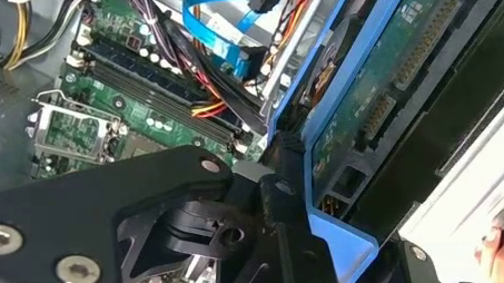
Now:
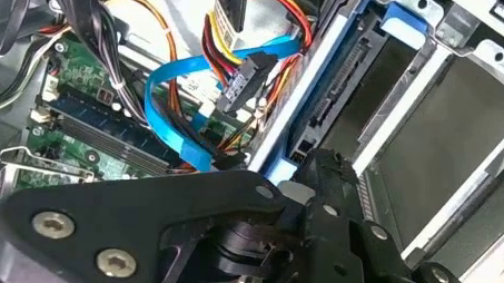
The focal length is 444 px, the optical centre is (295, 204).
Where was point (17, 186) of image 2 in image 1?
[49, 132]
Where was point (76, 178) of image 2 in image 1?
[103, 123]
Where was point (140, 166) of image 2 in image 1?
[163, 110]
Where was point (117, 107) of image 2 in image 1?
[144, 53]
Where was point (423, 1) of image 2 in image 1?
out of view
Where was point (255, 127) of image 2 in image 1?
[270, 65]
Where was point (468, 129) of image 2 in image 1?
hidden
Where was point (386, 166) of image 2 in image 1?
hidden
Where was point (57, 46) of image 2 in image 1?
out of view
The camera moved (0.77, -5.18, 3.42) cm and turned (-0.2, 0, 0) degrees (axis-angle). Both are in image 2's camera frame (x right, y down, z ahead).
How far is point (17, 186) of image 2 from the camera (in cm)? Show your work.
Same point in image 1: (49, 132)
Lens distortion: small
Corrected for the turn = (49, 132) rotated by (0.2, 0, 0) degrees = (49, 130)
Disparity in y = 130 − 186 = -56 px
Pixels from centre = 130 − 204 = -74 px
Depth = (focal length × move down − pixels from centre × move ahead) / disparity = (444 × (-5.18) − (-74) × 3.42) / (-56) = (-2299.92 − (-253.08)) / (-56) = -2046.84 / (-56) = 36.6 cm
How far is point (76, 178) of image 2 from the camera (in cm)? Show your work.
Same point in image 1: (103, 123)
Lens distortion: small
Corrected for the turn = (103, 123) rotated by (0.2, 0, 0) degrees = (103, 121)
Disparity in y = 121 − 178 = -57 px
Pixels from centre = 121 − 204 = -83 px
Depth = (focal length × move down − pixels from centre × move ahead) / disparity = (444 × (-5.18) − (-83) × 3.42) / (-57) = (-2299.92 − (-283.86)) / (-57) = -2016.06 / (-57) = 35.4 cm
